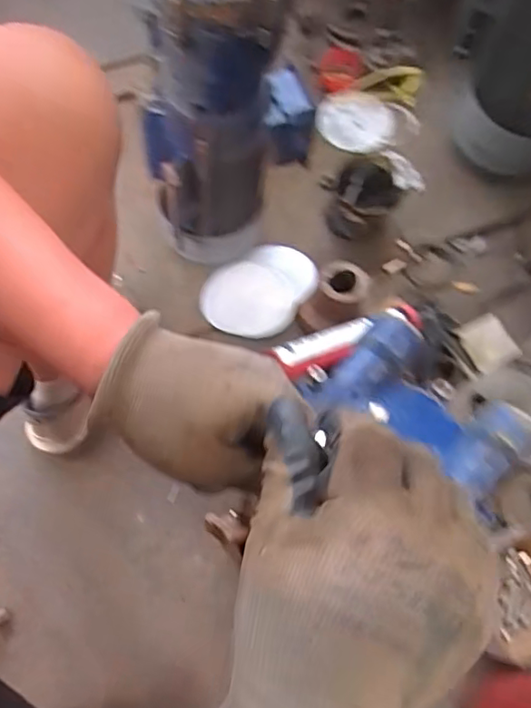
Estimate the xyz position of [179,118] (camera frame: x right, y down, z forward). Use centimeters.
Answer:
(-12.0, -29.1, 78.7)

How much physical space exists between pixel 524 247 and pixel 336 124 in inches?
16.37

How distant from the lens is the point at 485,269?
1.056 m

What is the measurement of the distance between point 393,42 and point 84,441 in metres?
0.926

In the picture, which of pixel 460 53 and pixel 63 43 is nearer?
pixel 63 43

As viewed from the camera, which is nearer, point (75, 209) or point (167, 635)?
point (75, 209)

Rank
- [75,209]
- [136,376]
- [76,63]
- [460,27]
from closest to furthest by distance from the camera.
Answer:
[136,376] → [76,63] → [75,209] → [460,27]

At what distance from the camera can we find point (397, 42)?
1194 millimetres

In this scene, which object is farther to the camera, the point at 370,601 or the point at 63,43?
the point at 63,43

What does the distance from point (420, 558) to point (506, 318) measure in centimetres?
90.5

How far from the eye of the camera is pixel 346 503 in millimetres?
205

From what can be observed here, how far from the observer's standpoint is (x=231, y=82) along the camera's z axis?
2.336ft

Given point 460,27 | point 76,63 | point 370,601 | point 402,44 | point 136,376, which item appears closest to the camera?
point 370,601

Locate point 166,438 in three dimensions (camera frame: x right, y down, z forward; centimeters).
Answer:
(-5.4, 4.8, 29.2)

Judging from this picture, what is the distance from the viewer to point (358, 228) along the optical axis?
1035 mm

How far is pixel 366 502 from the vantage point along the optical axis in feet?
0.660

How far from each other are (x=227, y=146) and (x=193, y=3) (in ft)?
0.607

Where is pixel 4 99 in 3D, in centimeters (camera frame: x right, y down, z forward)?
(-19.7, -18.2, 43.7)

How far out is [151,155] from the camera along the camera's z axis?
0.903 meters

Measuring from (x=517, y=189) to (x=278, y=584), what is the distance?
1088 mm

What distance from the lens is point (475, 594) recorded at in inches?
8.10

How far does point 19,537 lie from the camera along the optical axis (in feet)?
2.582

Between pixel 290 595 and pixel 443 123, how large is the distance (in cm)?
109.8
